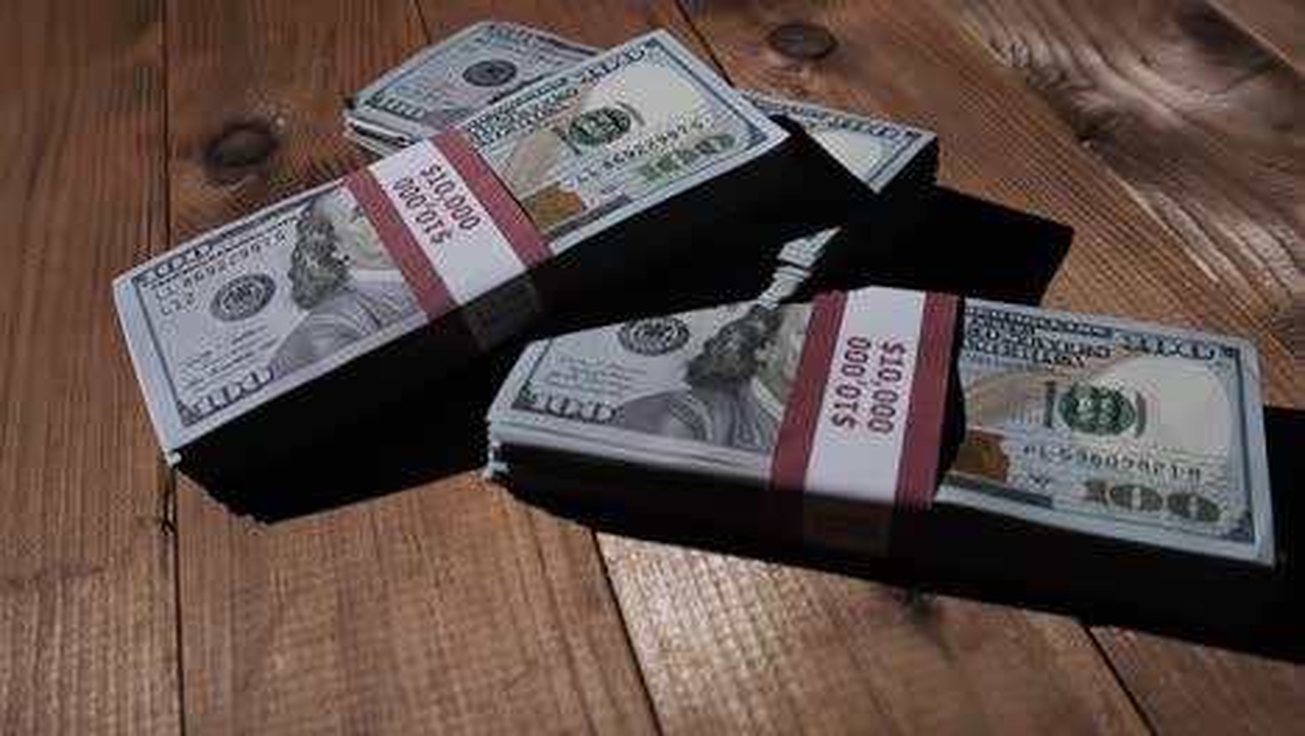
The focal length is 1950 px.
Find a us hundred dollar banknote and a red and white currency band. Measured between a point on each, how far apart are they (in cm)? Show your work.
Us hundred dollar banknote: pixel (344, 263), depth ~ 42.2 cm
Red and white currency band: pixel (868, 402), depth ~ 38.7 cm
Offset in the image plane ~ 11.4 cm
Depth offset = 42.2 - 38.7 = 3.5 cm
Total distance = sqrt(offset in the image plane**2 + depth offset**2) = sqrt(11.4**2 + 3.5**2) = 11.9 cm
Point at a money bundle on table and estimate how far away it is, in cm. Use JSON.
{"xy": [1008, 480], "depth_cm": 37.3}
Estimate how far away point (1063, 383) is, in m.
0.39
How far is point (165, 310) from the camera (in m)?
0.42
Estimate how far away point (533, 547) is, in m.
0.40
